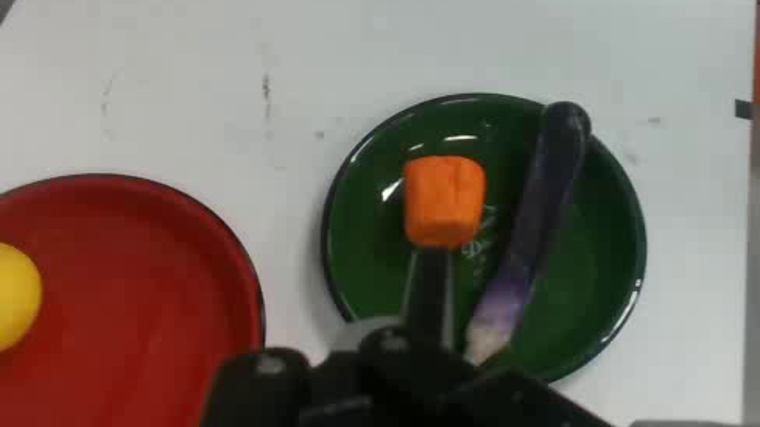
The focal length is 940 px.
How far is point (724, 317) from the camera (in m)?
0.64
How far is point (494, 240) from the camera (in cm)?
65.6
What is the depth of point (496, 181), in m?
0.68
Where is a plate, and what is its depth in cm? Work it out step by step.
Position in the image: (150, 287)
Edges: (35, 325), (262, 325)
Span in the image = 262 - 35 = 227 px
True span ≈ 14.7 cm
Distance = focal length * true span / span in the image = 940 * 14.7 / 227 = 60.9 cm
